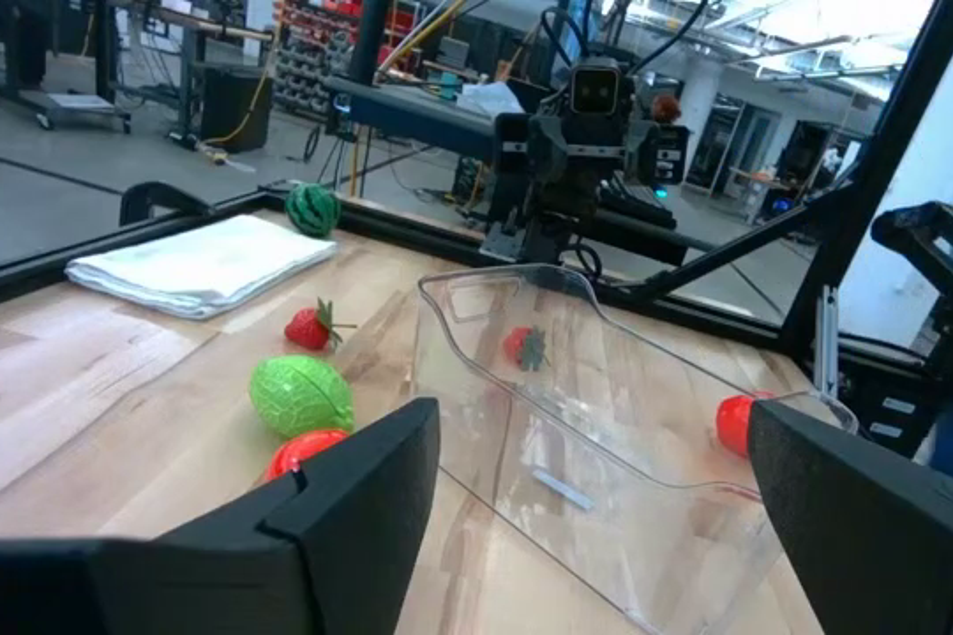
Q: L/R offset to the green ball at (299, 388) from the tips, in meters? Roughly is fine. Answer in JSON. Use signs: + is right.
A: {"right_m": -0.15}
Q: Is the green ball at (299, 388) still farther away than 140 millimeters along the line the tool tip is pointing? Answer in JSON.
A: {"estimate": true}
